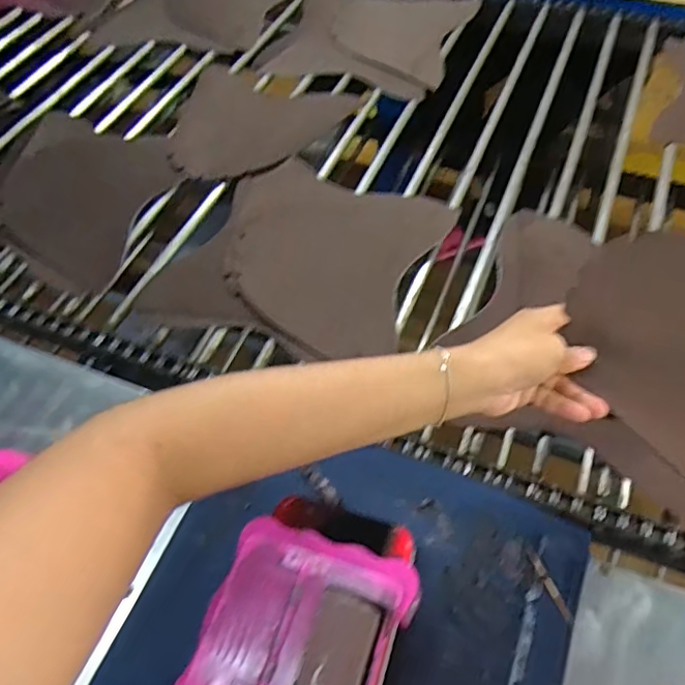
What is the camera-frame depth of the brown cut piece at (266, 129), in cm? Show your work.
Opposite edges: (200, 74), (357, 108)
Actual size across the view ≈ 22.3 cm
Size in the image = √((357 - 200)² + (108 - 74)²) = 161 px
Focal length ≈ 580 px
Depth = focal length · actual size / size in the image = 580 · 22.3 / 161 = 80.3 cm
